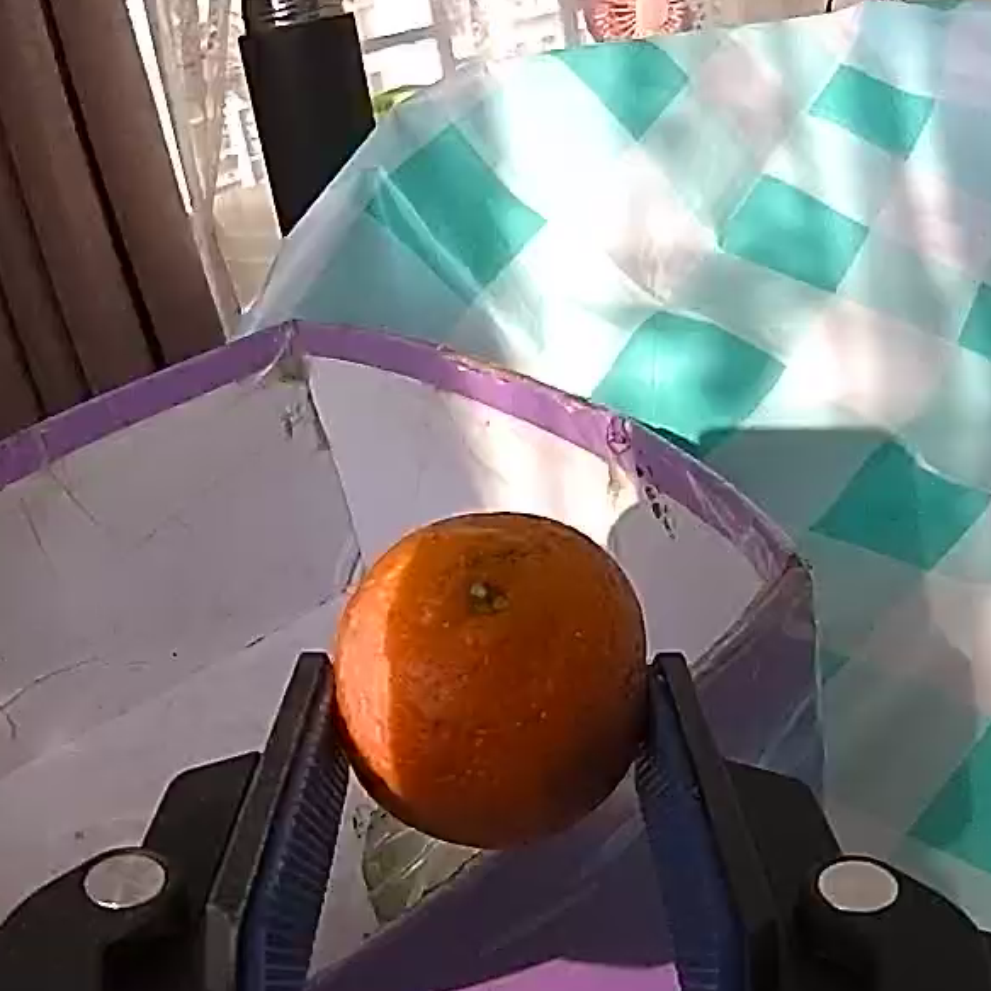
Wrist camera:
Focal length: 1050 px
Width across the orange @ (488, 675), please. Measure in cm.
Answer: 3.4
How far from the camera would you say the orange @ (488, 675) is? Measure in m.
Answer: 0.104
